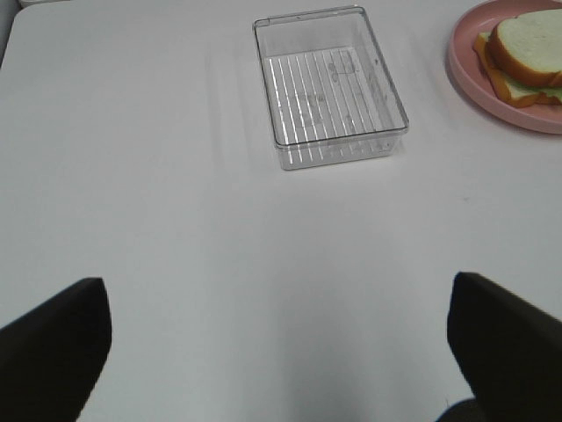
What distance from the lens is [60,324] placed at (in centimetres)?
9.5

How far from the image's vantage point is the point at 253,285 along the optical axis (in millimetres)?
389

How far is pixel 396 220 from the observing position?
0.420 m

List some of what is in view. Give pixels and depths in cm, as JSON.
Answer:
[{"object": "sandwich", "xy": [527, 48], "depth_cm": 45.9}]

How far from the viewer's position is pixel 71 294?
0.339ft

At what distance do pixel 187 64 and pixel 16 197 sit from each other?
24.2 cm

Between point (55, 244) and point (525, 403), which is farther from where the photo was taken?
point (55, 244)

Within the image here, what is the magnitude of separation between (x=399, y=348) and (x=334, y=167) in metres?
0.187

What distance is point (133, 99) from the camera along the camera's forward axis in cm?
50.9

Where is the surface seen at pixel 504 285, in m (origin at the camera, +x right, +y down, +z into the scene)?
(0.198, 0.082, 0.384)

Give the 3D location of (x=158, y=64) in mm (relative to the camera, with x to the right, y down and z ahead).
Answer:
(-149, -157, 538)

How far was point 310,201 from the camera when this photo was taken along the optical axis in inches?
17.06

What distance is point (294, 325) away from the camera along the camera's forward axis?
36.9cm

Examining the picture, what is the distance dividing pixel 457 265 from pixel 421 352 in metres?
0.089

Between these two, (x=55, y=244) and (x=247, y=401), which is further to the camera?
(x=55, y=244)

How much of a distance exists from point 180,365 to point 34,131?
0.313m

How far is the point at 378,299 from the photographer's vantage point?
1.244 feet

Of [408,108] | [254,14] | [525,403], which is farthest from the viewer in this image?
[254,14]
